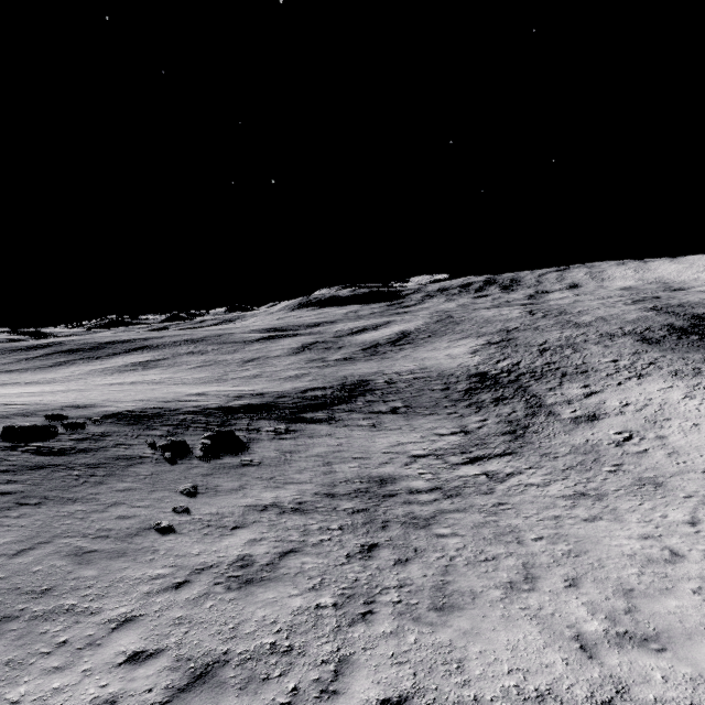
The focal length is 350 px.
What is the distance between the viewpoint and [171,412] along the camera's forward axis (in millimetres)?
23938

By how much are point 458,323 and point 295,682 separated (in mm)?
74767

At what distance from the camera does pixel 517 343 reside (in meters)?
52.9

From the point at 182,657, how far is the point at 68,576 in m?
3.88

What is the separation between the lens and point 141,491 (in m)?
12.5

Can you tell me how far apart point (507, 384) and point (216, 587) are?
31.9 m

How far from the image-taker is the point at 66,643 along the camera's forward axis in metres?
6.06

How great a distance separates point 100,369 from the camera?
59.6 m

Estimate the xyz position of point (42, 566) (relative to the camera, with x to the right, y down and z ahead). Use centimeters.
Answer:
(-705, 487, 802)

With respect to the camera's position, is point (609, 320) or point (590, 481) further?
point (609, 320)

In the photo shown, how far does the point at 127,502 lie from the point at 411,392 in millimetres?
25591

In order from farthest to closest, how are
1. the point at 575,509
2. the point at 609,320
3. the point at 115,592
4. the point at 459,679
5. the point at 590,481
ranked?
the point at 609,320 → the point at 590,481 → the point at 575,509 → the point at 115,592 → the point at 459,679

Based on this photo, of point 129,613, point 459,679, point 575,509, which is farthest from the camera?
point 575,509

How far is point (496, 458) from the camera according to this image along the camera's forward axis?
19.1m

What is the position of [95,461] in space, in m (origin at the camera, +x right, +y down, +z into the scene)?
(-10.81, 4.56, 14.81)

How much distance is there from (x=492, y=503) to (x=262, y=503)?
884 cm

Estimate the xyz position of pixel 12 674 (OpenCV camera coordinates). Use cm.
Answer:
(-522, 495, 542)

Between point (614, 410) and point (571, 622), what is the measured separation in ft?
75.4

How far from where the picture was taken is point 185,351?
74250 mm

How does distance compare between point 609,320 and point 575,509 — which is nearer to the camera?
point 575,509

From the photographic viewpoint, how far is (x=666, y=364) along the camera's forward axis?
113ft

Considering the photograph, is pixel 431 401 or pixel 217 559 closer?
pixel 217 559

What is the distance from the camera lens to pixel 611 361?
37312 millimetres
